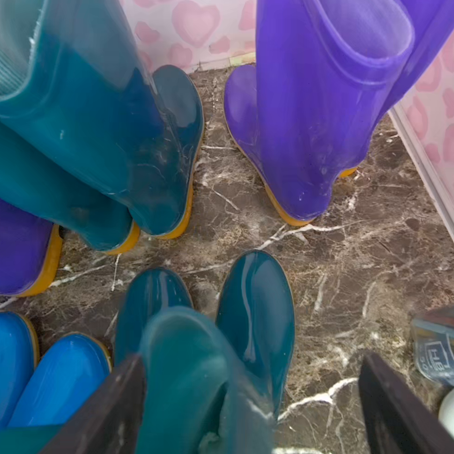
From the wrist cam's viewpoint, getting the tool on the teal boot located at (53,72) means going up.
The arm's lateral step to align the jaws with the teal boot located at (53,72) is 10.1 cm left.
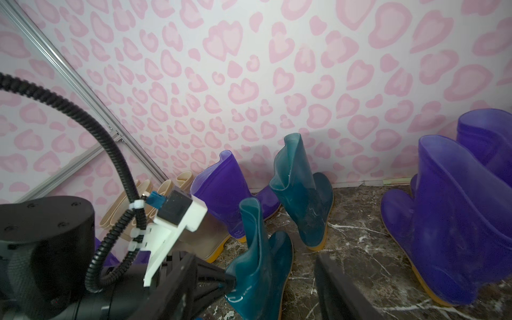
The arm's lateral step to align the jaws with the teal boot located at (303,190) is 10.0 cm right.
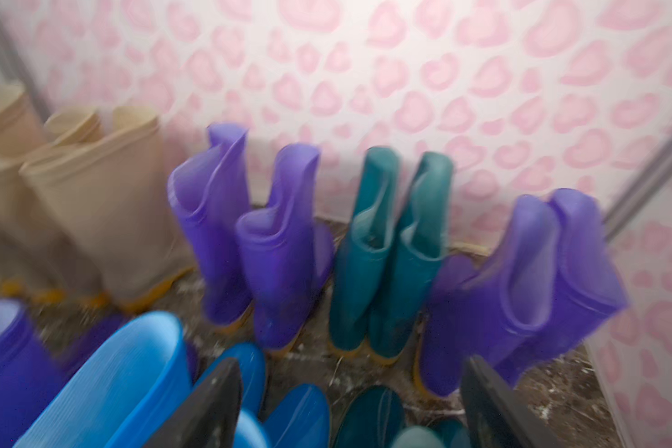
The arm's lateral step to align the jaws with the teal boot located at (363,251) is 1.1 cm right.
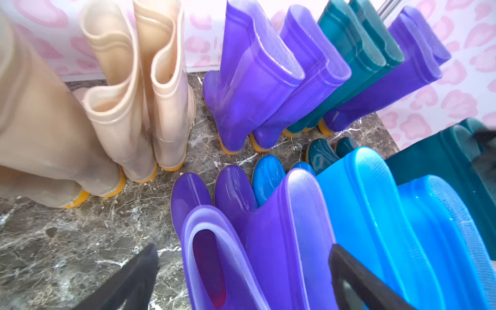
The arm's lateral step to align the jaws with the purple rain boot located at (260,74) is 2.5 cm right.
